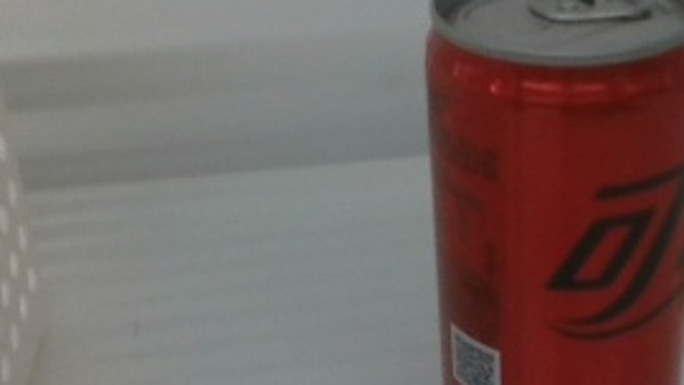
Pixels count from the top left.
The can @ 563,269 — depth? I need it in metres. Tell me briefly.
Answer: About 0.221 m.
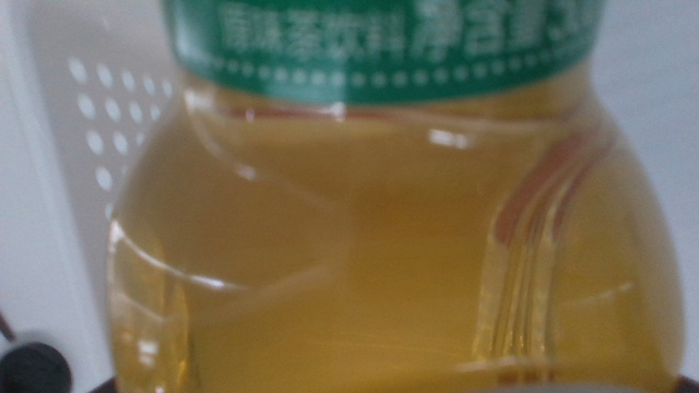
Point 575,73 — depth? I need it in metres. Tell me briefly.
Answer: About 0.303 m.
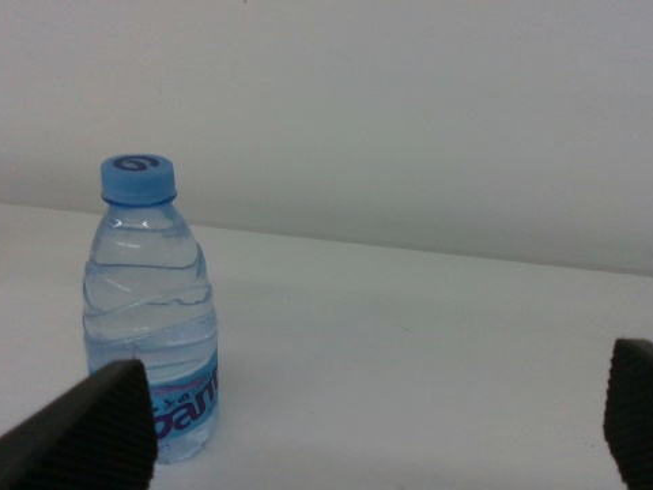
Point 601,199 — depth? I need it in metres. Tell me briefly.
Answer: About 0.603 m.
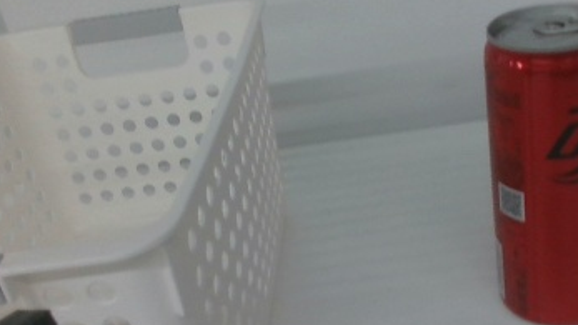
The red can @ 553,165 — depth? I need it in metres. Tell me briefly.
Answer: About 0.315 m.
